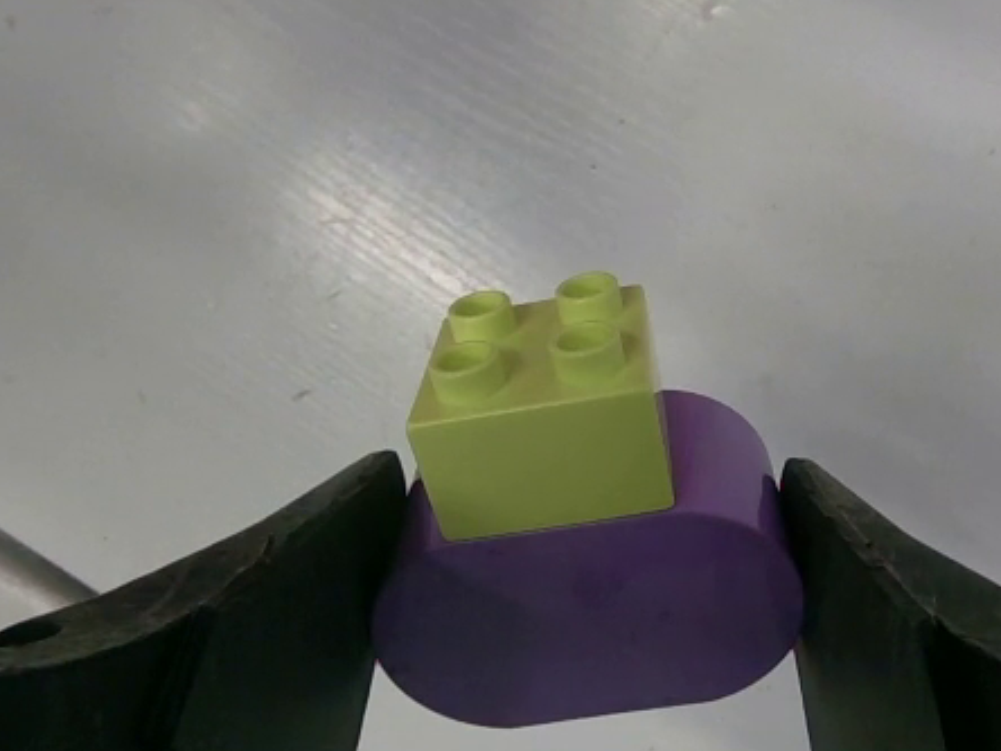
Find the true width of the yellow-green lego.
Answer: Roughly 0.031 m.
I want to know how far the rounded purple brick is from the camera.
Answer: 0.125 m from the camera.
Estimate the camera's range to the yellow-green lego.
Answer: Approximately 0.111 m.
